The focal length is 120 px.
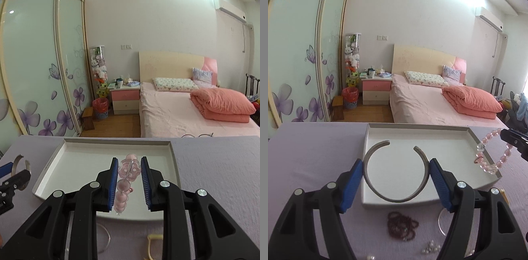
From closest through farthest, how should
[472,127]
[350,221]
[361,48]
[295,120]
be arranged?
[350,221] < [472,127] < [295,120] < [361,48]

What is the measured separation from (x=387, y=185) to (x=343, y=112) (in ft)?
5.64

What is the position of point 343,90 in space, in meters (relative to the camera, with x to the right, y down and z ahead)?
(-0.826, -0.602, 1.685)

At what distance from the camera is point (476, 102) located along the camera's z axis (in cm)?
109.8

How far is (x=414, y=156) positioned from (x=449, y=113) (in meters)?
1.03

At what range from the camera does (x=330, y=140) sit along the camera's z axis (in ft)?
0.95

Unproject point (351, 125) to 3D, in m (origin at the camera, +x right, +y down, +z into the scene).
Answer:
(-0.138, -0.014, 0.351)

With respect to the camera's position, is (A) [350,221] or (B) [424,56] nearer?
(A) [350,221]

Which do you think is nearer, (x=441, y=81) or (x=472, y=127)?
(x=472, y=127)

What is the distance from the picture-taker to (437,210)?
0.19m

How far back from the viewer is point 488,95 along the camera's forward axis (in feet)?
3.88

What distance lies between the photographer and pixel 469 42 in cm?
171.2

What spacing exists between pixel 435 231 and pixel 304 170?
0.29m

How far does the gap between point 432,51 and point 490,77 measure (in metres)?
1.81

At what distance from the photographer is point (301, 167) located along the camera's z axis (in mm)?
209

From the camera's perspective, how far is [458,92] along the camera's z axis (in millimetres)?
1199

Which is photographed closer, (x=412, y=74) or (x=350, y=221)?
(x=350, y=221)

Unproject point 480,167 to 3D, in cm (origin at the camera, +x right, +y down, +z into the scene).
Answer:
(22.7, 10.4, 27.3)

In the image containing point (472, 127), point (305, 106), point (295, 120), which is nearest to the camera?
point (472, 127)

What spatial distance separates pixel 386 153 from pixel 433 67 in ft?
7.02

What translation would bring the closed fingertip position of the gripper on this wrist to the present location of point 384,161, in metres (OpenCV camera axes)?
(-0.027, 0.034, 0.134)

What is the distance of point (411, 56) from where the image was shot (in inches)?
70.34

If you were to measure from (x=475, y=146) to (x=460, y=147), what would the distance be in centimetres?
5.8

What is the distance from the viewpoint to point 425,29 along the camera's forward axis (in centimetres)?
154.5

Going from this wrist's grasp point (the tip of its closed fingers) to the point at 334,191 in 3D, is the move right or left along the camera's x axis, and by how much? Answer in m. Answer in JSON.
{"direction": "left", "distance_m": 0.038}

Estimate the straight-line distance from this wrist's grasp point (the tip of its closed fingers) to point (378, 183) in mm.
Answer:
119

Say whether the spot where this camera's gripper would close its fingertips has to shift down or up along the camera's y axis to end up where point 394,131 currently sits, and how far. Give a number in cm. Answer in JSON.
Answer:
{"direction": "up", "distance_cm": 3.2}
